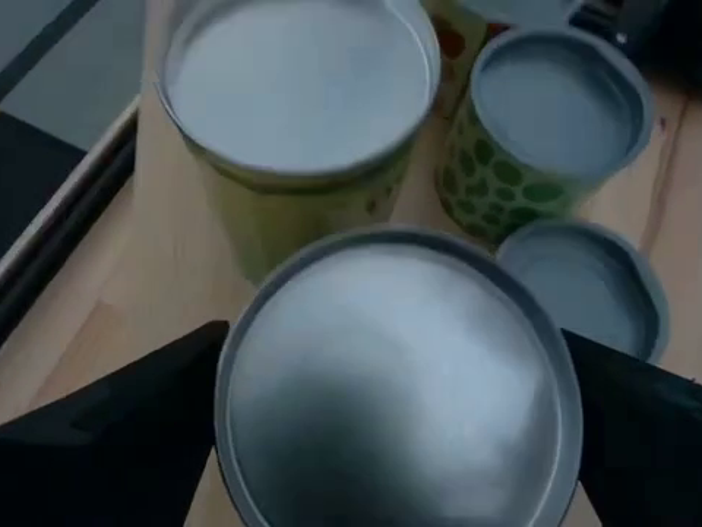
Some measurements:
the low grey-lidded can located at (585, 286) distance from viewpoint = 17.4 centimeters
real distance the broad pale-topped can located at (300, 90) to the silver can located at (399, 388) = 7.3 centimeters
less depth (the broad pale-topped can located at (300, 90) vs the green-dotted can located at (544, 139)) = The broad pale-topped can
farther target (the silver can located at (399, 388), point (65, 123)) = Point (65, 123)
point (392, 173) camera depth = 12.1 centimeters
point (319, 303) z-depth = 9.4 centimeters
